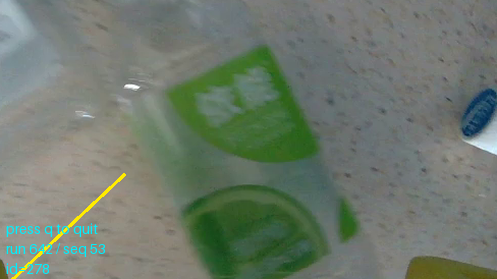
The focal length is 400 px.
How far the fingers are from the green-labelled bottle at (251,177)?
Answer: approx. 4 cm
